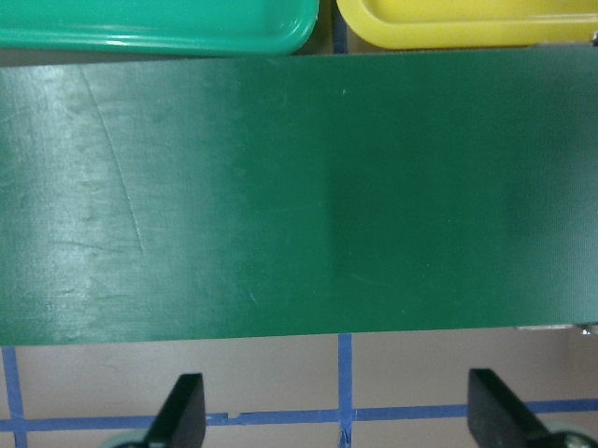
**Question:** whether the point at (324, 342) is farther from the viewer than the point at (485, 427)
(Y/N)
**Answer:** Y

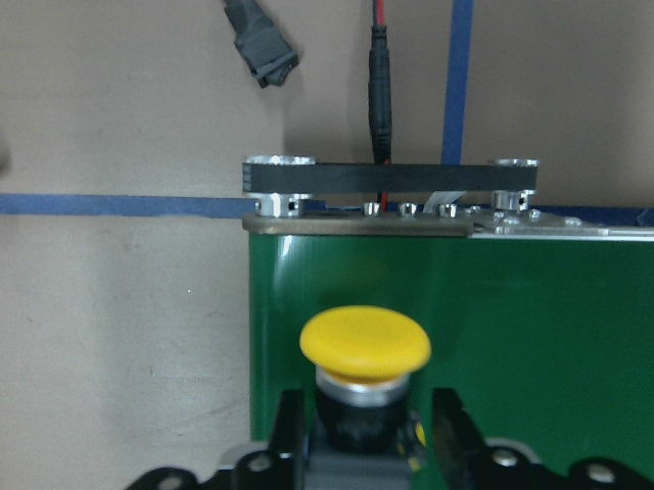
**Question:** whether the point at (258, 366) is farther from the viewer than the point at (28, 222)
(Y/N)
**Answer:** N

